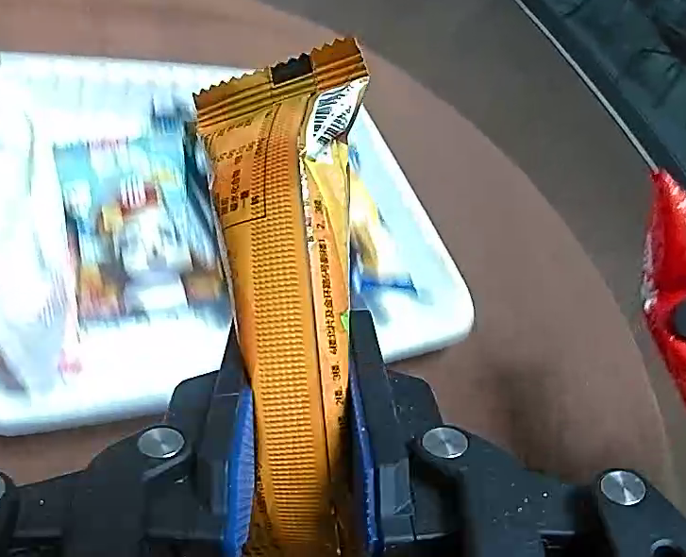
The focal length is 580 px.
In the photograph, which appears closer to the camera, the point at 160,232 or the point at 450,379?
the point at 160,232

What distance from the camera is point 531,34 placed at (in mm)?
2285

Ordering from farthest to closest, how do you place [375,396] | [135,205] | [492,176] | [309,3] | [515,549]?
[309,3], [492,176], [135,205], [375,396], [515,549]

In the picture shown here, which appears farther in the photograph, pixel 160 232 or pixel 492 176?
pixel 492 176

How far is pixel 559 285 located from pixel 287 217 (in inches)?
15.83

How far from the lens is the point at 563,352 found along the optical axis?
1.364ft

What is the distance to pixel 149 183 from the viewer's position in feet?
0.973

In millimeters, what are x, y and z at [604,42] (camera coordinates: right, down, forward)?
(1237, -1039, 2357)

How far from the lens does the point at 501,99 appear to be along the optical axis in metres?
1.740

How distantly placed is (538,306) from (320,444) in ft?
1.206

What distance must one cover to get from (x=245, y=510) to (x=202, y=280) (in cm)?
21.9

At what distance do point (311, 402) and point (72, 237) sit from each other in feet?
0.671

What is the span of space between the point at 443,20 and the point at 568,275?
165.6 centimetres

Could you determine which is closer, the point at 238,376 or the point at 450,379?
the point at 238,376

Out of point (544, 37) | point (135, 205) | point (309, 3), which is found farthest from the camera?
point (544, 37)

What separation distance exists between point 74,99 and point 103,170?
0.162 ft

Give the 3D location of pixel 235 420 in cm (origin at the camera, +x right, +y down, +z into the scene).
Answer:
(-1.6, 2.2, 8.7)

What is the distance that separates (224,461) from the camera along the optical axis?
0.079m

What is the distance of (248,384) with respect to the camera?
98 mm

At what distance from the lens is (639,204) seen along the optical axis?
6.212 feet

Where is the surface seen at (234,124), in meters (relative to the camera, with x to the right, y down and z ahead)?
(-0.021, -0.030, 0.111)

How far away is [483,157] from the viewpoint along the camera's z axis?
507 millimetres

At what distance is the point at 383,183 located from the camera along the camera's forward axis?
356 millimetres
